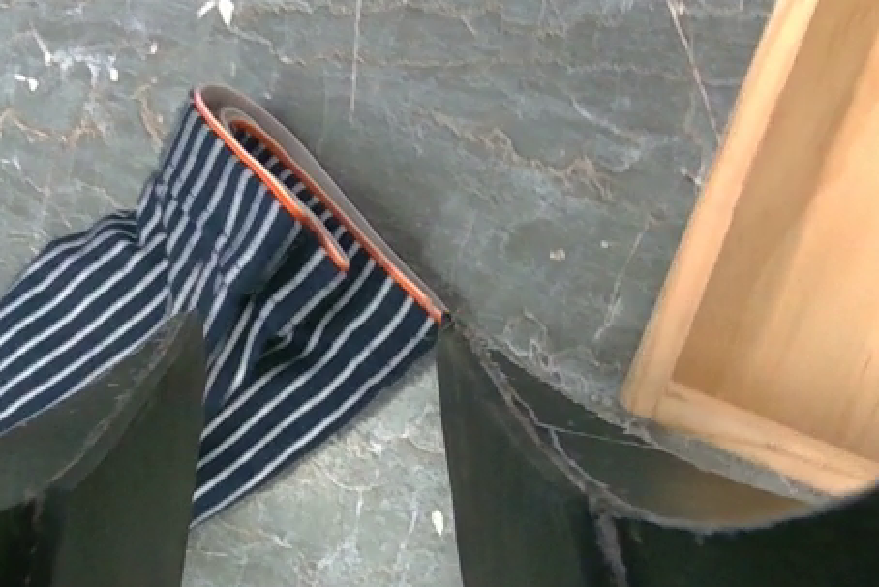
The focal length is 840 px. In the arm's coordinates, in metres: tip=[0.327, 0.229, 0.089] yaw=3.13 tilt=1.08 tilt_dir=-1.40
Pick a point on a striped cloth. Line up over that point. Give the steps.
Striped cloth: at (244, 247)
Going straight down, the gripper lands at: (410, 341)
Gap right in the picture ≈ -0.036 m
Gap up in the picture ≈ 0.024 m
Picture right, in the arm's axes = (cos(yaw), sin(yaw)) = (cos(3.13), sin(3.13)) = (-1.000, 0.012)
Picture up, in the arm's axes = (-sin(yaw), cos(yaw)) = (-0.012, -1.000)
Move = gap right * picture right + gap up * picture up = -0.036 * (-1.000, 0.012) + 0.024 * (-0.012, -1.000) = (0.036, -0.024) m
New position = tip + move = (0.327, 0.229) + (0.036, -0.024) = (0.363, 0.205) m
Length of the move = sqrt(0.036^2 + (-0.024)^2) = 0.043 m
Already lined up (within 0.02 m)? 0.043 >= 0.02, so no
